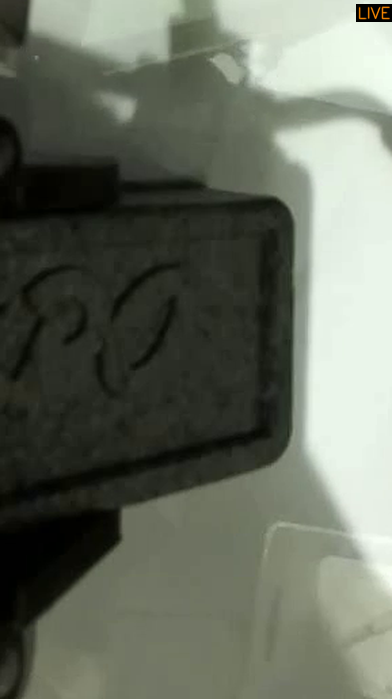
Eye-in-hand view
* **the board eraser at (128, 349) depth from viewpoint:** 15.7 cm
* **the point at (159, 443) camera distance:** 16.5 cm
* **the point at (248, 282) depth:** 16.9 cm
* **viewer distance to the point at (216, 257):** 16.4 cm
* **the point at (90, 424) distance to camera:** 15.4 cm
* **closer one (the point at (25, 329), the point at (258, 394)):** The point at (25, 329)
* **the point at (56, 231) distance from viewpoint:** 14.1 cm
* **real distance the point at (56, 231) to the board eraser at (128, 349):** 2.5 cm
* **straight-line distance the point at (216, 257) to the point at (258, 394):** 2.7 cm
